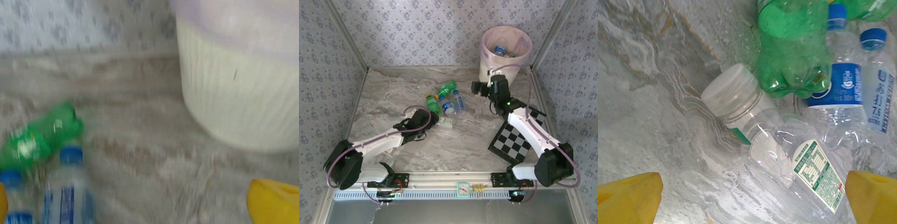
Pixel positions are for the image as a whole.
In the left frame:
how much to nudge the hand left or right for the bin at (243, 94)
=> My estimate is 11.8 cm right.
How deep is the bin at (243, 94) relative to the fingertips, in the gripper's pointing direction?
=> About 15.3 cm.
